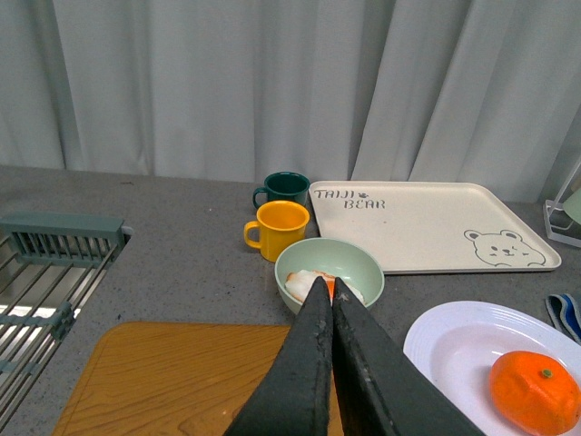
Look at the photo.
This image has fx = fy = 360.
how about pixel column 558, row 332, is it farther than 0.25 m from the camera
yes
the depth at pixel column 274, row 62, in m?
0.625 m
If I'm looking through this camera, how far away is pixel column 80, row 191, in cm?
69.2 cm
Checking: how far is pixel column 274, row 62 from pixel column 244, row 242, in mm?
317 mm
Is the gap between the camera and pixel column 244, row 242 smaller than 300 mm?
no
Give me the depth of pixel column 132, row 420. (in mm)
326 mm
